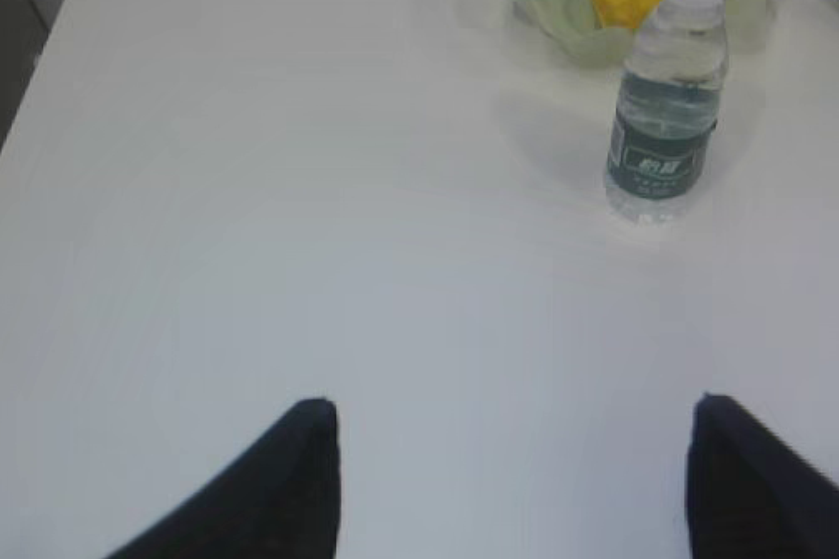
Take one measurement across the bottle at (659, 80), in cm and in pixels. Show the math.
Actual size ≈ 5.2 cm
Edges: (624, 73), (720, 92)
Size in pixels = sqrt((720 - 624)^2 + (92 - 73)^2) = 98 px
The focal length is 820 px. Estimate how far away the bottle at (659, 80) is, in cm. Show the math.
Depth = focal length * actual size / size in pixels = 820 * 5.2 / 98 = 43.5 cm
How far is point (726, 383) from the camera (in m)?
0.450
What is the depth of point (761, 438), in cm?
10.3
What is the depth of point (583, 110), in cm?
57.2
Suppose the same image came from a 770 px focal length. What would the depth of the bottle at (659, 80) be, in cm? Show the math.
Depth = focal length * actual size / size in pixels = 770 * 5.2 / 98 = 40.9 cm
